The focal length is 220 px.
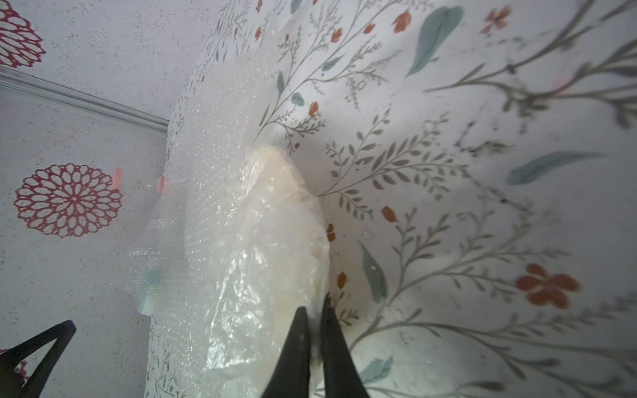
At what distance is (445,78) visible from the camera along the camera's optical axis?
0.362 feet

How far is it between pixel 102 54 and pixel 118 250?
0.427 metres

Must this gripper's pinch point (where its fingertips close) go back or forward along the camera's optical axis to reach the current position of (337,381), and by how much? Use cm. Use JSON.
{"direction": "back", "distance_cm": 3.6}

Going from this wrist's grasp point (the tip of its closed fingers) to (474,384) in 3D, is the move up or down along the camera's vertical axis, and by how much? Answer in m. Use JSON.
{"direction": "down", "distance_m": 0.019}

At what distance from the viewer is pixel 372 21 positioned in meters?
0.148

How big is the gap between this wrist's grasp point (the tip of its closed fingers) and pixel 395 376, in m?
0.053

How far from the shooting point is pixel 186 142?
452 millimetres

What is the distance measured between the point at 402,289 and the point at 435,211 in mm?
40

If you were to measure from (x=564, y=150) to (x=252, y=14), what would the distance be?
0.348 m

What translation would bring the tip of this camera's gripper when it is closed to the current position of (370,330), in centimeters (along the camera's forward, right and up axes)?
(2.7, 2.9, -1.9)

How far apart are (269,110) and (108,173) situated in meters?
0.617

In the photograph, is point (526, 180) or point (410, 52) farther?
point (410, 52)

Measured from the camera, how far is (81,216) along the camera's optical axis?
1.741 feet

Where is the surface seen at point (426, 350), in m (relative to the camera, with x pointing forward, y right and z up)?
(0.102, 0.050, -0.066)

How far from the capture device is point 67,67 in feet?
1.681

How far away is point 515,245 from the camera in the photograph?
3.32 inches

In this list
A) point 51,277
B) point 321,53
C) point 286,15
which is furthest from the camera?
point 51,277

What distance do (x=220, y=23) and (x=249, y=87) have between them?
0.227 meters

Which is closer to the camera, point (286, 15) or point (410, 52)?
point (410, 52)

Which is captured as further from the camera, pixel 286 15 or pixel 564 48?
pixel 286 15

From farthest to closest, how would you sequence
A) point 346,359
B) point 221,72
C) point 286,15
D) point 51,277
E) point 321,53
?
point 51,277 > point 221,72 > point 286,15 > point 321,53 > point 346,359

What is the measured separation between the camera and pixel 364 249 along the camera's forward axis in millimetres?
131

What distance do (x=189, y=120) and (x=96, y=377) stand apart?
551mm

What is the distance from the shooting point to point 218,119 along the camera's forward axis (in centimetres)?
34.1

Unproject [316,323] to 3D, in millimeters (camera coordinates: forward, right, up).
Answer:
(88, 0, -47)

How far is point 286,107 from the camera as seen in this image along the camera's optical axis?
0.211 m

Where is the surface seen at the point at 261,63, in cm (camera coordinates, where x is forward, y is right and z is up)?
(25.9, -6.3, 14.3)
